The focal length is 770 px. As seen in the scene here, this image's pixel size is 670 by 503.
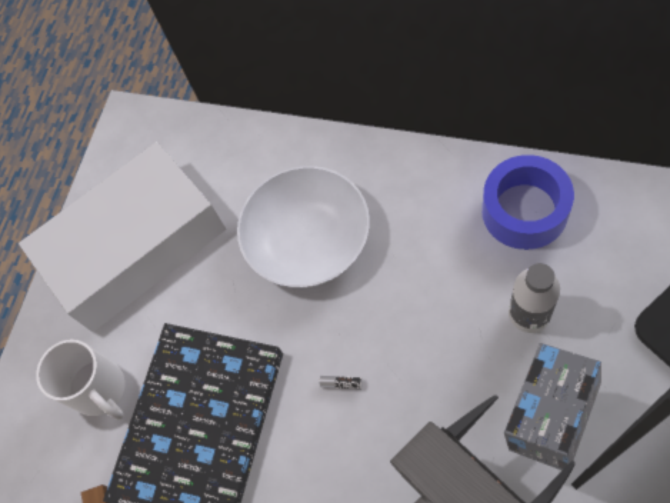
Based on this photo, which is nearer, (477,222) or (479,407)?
(479,407)

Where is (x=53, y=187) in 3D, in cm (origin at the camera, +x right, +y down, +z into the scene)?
(-77.7, -17.5, 213.3)

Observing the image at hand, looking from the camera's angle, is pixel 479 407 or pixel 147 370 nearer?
pixel 479 407

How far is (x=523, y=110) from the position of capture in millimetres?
1256

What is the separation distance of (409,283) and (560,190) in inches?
8.56

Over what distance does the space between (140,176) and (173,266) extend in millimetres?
124

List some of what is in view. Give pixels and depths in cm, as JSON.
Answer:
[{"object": "box", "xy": [553, 406], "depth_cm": 74.3}, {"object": "book", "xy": [195, 423], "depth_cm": 90.0}, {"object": "mug", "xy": [73, 375], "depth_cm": 97.0}]

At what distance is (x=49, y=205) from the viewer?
2.11 m

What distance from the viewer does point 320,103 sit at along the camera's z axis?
1387 mm

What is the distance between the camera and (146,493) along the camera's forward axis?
874mm

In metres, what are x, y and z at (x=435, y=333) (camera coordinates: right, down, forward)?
(0.123, 0.101, 0.935)

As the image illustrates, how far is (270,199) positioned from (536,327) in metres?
0.38

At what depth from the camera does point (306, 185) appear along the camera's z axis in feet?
3.35

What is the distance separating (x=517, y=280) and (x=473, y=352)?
116mm

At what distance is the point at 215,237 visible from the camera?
103.0 cm

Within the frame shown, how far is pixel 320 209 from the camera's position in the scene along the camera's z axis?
40.25 inches

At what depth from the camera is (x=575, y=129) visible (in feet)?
4.16
